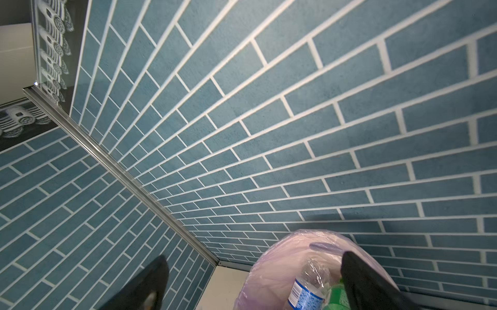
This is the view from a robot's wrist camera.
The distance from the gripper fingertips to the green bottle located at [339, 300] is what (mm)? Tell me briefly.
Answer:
The green bottle located at [339, 300] is located 302 millimetres from the end effector's fingertips.
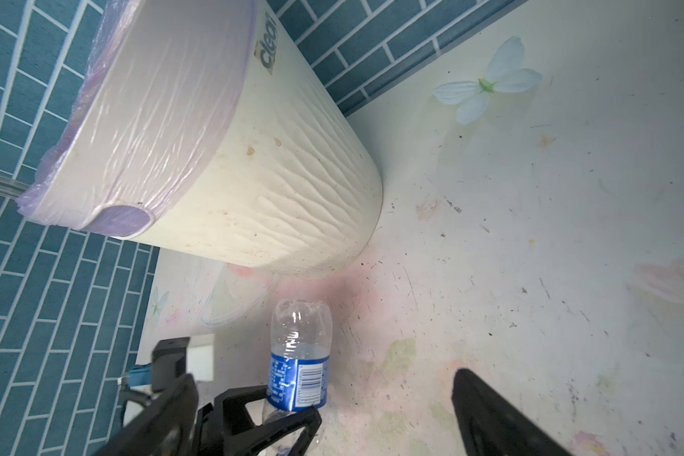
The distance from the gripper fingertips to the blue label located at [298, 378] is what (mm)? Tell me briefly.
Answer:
The blue label located at [298, 378] is located 147 millimetres from the end effector's fingertips.
